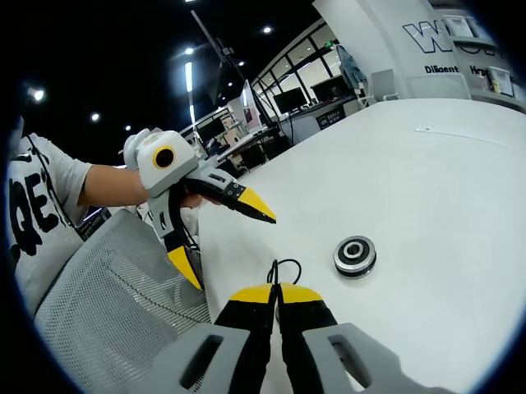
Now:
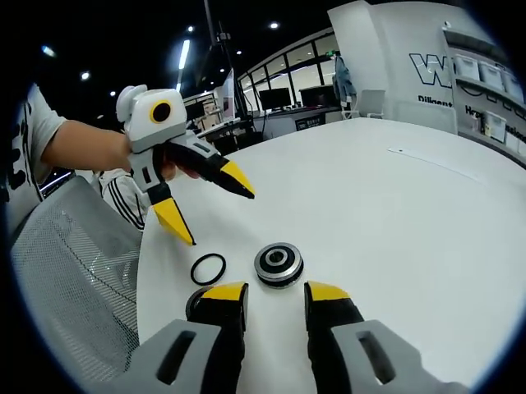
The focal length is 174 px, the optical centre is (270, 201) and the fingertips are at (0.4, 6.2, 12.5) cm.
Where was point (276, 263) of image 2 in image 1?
[353, 255]
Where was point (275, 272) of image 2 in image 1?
[353, 264]
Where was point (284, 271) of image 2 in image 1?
[361, 262]
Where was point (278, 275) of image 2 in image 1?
[355, 266]
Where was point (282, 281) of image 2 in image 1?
[359, 272]
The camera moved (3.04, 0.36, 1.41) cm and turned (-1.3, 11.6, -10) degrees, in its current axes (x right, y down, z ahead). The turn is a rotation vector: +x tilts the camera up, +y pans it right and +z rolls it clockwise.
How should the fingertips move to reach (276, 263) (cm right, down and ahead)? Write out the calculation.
Same point in image 1: (353, 255)
Lens distortion: too large to triangulate
Depth by eye ≈ 13.8 cm
Right of the camera ≈ 0.5 cm
Down from the camera ≈ 5.2 cm
From the fingertips = (right, down, depth) - fingertips = (0.5, 5.2, 13.8) - (0.4, 6.2, 12.5) = (0.1, -1.0, 1.3) cm
Between the fingers? maybe
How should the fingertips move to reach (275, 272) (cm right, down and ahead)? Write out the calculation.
Same point in image 1: (353, 264)
Lens distortion: too large to triangulate
Depth by eye ≈ 13.4 cm
Right of the camera ≈ 0.4 cm
Down from the camera ≈ 5.9 cm
From the fingertips = (right, down, depth) - fingertips = (0.4, 5.9, 13.4) - (0.4, 6.2, 12.5) = (0.0, -0.3, 0.9) cm
Between the fingers? maybe
